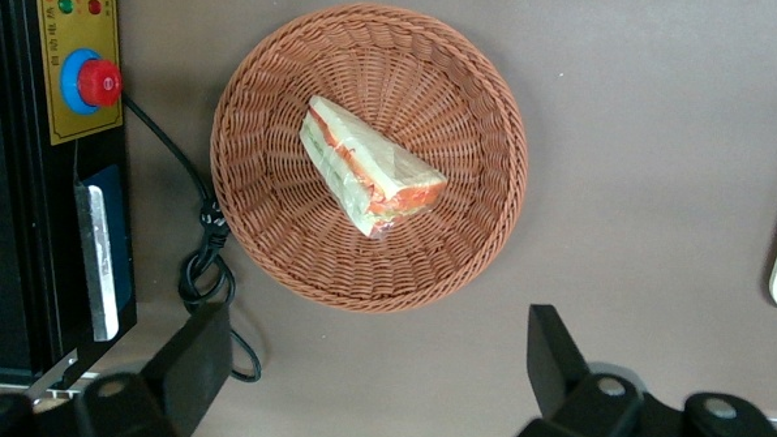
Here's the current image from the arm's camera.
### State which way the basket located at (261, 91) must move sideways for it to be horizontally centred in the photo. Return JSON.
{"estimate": "right"}

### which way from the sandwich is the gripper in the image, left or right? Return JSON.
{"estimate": "right"}

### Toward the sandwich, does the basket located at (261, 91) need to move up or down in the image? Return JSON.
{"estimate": "down"}

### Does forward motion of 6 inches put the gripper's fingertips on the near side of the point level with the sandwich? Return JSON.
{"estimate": true}

